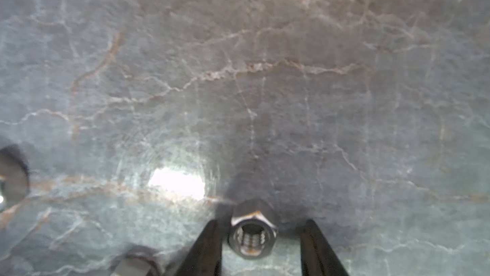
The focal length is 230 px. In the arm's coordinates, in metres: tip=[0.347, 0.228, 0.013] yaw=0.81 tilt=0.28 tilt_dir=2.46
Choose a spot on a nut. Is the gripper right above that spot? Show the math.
Nut: at (255, 220)
Where the gripper would land: (259, 235)
Gap right in the image ≈ -0.002 m
Gap up in the image ≈ 0.009 m
Image right, in the arm's axes = (cos(yaw), sin(yaw)) = (cos(0.81), sin(0.81)) = (0.689, 0.724)
Image up, in the arm's axes = (-sin(yaw), cos(yaw)) = (-0.724, 0.689)
Move = gap right × image right + gap up × image up = -0.002 × (0.689, 0.724) + 0.009 × (-0.724, 0.689) = (-0.008, 0.005) m
New position = tip + move = (0.347, 0.228) + (-0.008, 0.005) = (0.339, 0.233) m
Length of the move = √((-0.008)² + 0.005²) = 0.009 m
Lined up (within 0.02 m)? 0.009 < 0.02, so yes
